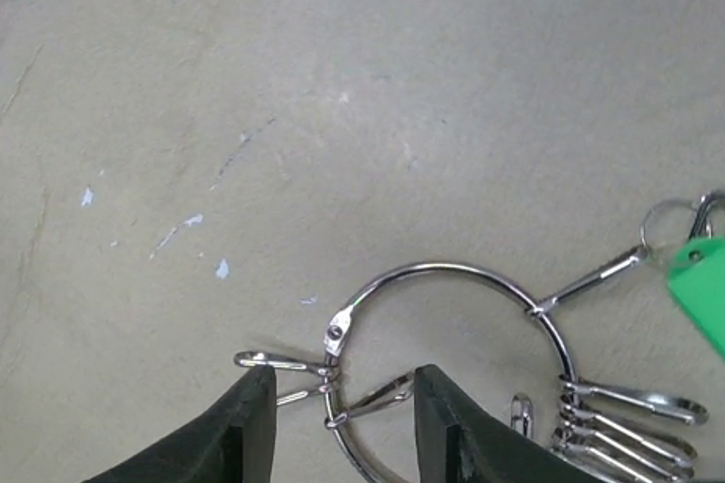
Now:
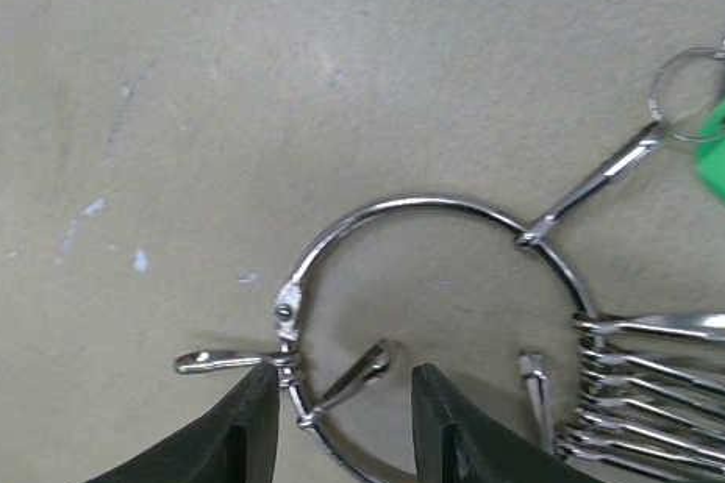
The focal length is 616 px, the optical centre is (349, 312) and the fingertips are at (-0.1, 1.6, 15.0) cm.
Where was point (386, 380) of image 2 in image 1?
[406, 405]
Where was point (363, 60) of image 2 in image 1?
[435, 155]
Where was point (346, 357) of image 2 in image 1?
[376, 378]
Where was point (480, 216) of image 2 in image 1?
[502, 288]
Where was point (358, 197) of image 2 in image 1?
[411, 255]
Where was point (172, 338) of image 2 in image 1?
[234, 336]
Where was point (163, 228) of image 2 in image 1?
[247, 248]
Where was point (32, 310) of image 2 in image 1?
[117, 291]
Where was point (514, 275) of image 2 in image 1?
[520, 338]
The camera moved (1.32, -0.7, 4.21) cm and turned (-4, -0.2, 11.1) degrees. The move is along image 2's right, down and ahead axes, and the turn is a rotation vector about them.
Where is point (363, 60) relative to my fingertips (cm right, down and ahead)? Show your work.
In image 1: (435, 155)
Lens distortion: small
Without the rotation = (435, 155) rotated by (4, 0.2, -11.1) degrees = (402, 94)
Parallax in x = 402 - 363 = 39 px
Pixels from centre = 402 - 349 = 53 px
Depth = (focal length × move right - pixels from centre × move ahead) / parallax = (616 × 1.32 - 53 × 4.21) / 39 = (813.12 - 223.13) / 39 = 589.99 / 39 = 15.1 cm
Right of the camera = (x - centre x) × depth / focal length = (363 - 349) × 15.1 / 616 = 0.3 cm
Down from the camera = (y - centre y) × depth / focal length = (60 - 312) × 15.1 / 616 = -6.2 cm
From the fingertips = (right, down, depth) - fingertips = (0.3, -6.2, 15.1) - (-0.1, 1.6, 15.0) = (0.4, -7.8, 0.1) cm
Between the fingers? no
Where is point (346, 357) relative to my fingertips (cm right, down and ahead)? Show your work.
In image 1: (376, 378)
Lens distortion: small
Without the rotation = (376, 378) rotated by (4, 0.2, -11.1) degrees = (386, 328)
Parallax in x = 386 - 346 = 40 px
Pixels from centre = 386 - 349 = 37 px
Depth = (focal length × move right - pixels from centre × move ahead) / parallax = (616 × 1.32 - 37 × 4.21) / 40 = (813.12 - 155.77) / 40 = 657.35 / 40 = 16.4 cm
Right of the camera = (x - centre x) × depth / focal length = (346 - 349) × 16.4 / 616 = -0.1 cm
Down from the camera = (y - centre y) × depth / focal length = (357 - 312) × 16.4 / 616 = 1.2 cm
From the fingertips = (right, down, depth) - fingertips = (-0.1, 1.2, 16.4) - (-0.1, 1.6, 15.0) = (0.0, -0.4, 1.4) cm
Between the fingers? maybe
